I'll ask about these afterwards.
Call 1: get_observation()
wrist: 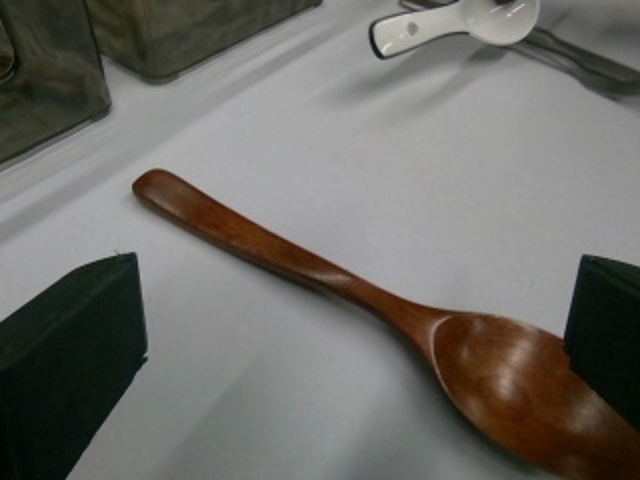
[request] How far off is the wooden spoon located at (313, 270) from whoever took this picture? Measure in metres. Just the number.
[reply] 0.141
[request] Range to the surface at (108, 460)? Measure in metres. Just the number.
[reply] 0.106
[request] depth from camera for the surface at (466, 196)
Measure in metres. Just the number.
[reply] 0.185
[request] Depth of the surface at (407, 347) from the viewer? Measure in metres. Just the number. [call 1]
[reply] 0.137
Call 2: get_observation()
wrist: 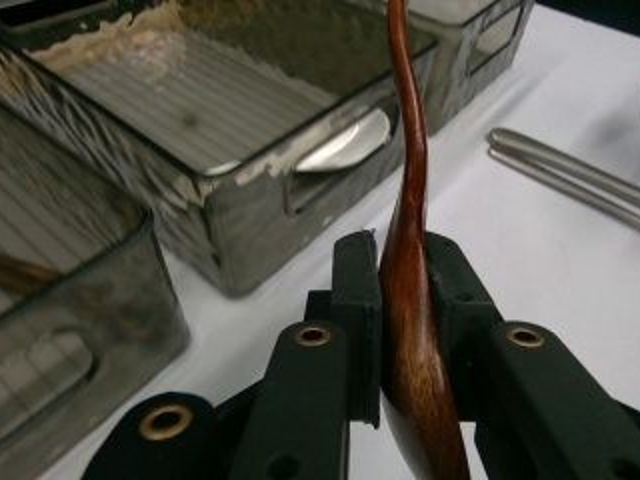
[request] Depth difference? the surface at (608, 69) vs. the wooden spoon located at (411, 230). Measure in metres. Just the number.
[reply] 0.269
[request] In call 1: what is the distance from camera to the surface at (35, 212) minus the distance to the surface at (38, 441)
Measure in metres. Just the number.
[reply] 0.096
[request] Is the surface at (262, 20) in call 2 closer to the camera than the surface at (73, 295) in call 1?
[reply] No.
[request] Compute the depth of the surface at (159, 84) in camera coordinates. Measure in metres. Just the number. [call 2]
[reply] 0.318
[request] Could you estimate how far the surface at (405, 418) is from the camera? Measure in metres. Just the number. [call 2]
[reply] 0.074
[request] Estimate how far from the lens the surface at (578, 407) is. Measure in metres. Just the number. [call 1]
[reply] 0.119
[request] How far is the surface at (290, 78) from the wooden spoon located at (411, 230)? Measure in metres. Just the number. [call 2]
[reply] 0.261
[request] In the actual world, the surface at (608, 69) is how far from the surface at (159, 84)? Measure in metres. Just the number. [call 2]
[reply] 0.374
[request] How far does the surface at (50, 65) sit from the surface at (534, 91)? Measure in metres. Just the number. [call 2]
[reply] 0.363
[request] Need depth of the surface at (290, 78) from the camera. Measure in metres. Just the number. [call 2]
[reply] 0.321
